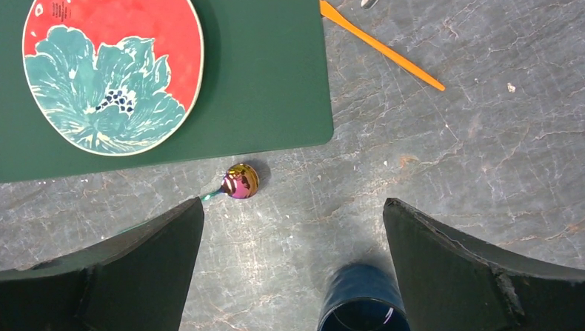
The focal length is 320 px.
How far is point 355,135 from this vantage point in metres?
0.35

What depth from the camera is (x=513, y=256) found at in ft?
0.27

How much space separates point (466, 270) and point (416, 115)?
284mm

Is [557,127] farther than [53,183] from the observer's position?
No

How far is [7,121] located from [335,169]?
1.378ft

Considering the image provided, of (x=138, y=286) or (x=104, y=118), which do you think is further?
(x=104, y=118)

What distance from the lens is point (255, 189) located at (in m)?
0.35

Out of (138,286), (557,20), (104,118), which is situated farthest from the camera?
(104,118)

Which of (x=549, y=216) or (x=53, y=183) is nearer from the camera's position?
(x=549, y=216)

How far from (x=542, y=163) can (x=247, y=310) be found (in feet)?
1.19

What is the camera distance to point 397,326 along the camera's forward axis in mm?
325

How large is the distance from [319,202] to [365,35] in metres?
0.18

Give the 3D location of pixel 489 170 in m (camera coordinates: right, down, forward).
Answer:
(0.205, 0.006, 0.329)

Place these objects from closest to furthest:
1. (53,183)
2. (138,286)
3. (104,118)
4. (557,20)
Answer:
(138,286), (557,20), (104,118), (53,183)

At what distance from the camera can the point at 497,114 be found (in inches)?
12.72

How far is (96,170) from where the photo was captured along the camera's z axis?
0.40 m

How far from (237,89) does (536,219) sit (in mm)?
347

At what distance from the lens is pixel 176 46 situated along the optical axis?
0.35m

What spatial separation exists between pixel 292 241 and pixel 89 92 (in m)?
0.29

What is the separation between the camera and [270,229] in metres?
0.37

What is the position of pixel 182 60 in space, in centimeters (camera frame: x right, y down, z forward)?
(-11.9, -11.4, 34.9)

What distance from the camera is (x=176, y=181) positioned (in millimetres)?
383

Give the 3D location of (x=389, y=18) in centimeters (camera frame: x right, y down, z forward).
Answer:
(10.0, -15.2, 33.0)
